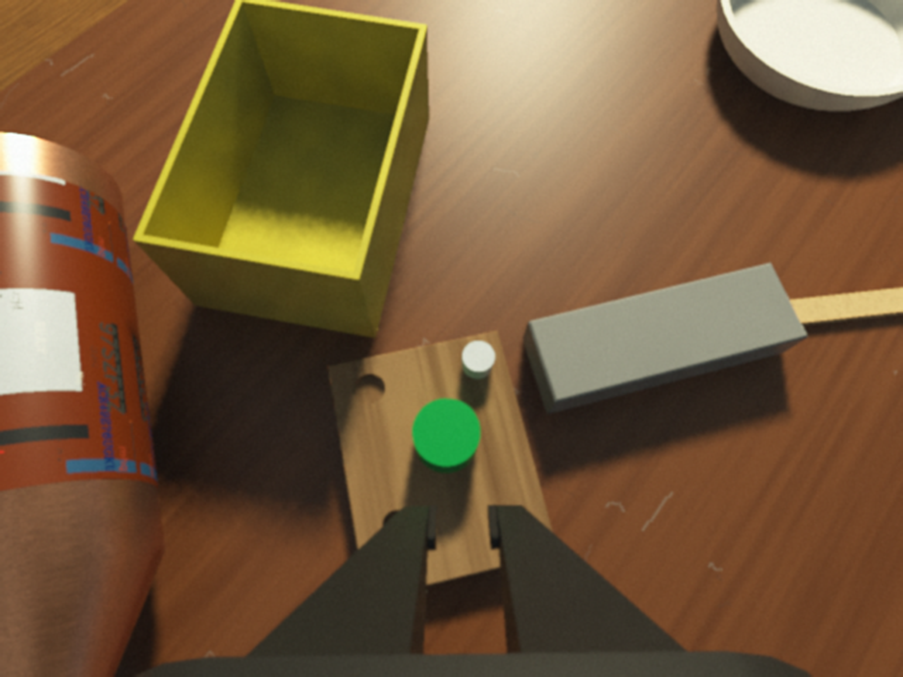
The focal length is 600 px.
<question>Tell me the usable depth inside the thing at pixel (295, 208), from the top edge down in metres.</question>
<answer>0.050</answer>
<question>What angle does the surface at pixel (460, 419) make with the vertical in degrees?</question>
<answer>90</answer>
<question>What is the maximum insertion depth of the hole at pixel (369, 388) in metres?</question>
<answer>0.003</answer>
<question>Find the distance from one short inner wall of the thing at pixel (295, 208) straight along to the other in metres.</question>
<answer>0.107</answer>
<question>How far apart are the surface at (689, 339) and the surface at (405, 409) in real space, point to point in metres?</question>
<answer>0.108</answer>
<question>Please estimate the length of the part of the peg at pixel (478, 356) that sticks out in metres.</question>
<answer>0.009</answer>
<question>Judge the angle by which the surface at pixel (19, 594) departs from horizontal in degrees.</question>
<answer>37</answer>
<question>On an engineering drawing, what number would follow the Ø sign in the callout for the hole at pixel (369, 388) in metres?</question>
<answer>0.012</answer>
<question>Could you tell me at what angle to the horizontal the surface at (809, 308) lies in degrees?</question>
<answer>0</answer>
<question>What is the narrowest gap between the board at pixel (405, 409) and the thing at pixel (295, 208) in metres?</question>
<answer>0.011</answer>
